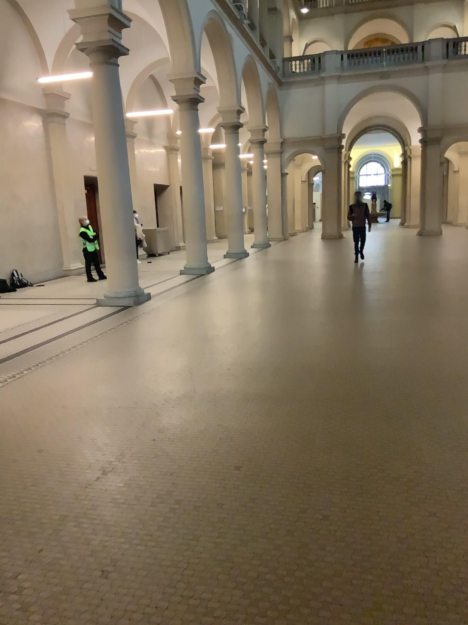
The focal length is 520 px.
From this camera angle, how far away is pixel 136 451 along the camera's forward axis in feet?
11.1

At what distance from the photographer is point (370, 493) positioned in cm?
276

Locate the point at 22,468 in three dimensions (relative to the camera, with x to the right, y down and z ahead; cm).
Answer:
(-131, 101, 321)

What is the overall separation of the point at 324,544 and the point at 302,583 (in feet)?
0.89

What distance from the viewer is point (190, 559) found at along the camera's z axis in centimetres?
230

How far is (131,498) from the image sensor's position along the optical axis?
9.27ft

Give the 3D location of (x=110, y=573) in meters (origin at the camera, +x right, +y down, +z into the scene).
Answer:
(-0.53, 1.16, 2.23)

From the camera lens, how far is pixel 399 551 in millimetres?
2297

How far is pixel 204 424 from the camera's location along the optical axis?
375 cm

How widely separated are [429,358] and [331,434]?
1.88m

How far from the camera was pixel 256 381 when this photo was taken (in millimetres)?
4602

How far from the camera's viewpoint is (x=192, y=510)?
106 inches

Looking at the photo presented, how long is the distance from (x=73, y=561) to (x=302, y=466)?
138 cm

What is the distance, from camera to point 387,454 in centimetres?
317

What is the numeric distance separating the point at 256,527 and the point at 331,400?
174 centimetres

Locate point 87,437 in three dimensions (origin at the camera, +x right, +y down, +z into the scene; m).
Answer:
(-1.02, 0.92, 3.62)
